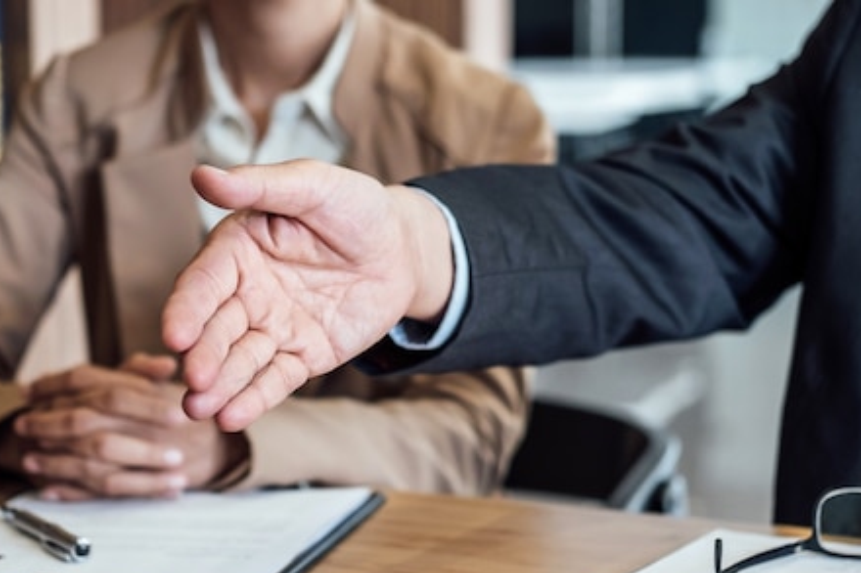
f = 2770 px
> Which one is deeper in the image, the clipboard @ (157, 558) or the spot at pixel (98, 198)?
The spot at pixel (98, 198)
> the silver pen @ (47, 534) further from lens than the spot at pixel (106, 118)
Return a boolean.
False
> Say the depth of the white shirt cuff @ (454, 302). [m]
1.806 meters
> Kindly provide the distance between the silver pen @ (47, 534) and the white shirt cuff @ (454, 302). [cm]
30.9 centimeters
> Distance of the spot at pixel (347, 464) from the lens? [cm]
196.8 centimeters
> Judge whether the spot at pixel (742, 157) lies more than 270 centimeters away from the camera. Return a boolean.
False
